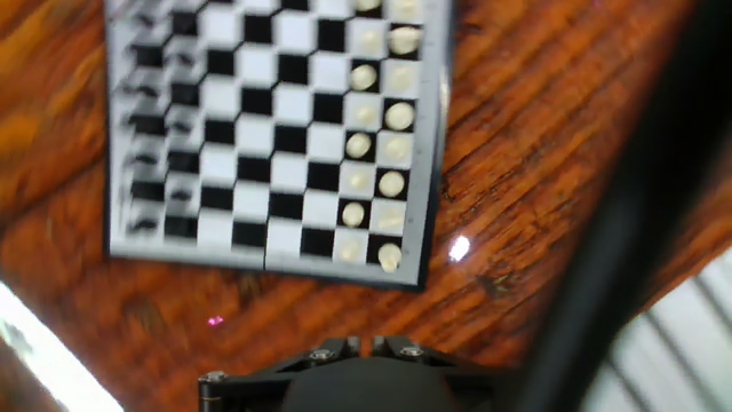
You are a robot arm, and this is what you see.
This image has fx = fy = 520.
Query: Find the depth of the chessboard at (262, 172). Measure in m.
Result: I'd estimate 0.341 m.
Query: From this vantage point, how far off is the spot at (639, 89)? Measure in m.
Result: About 0.338 m from the camera.
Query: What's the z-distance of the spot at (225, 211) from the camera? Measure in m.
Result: About 0.346 m from the camera.
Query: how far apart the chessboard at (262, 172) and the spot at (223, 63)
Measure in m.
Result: 0.073 m
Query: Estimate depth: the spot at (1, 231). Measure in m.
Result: About 0.370 m.
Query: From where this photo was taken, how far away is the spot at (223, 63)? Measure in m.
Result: I'd estimate 0.330 m.
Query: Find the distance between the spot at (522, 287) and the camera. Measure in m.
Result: 0.363 m, roughly.
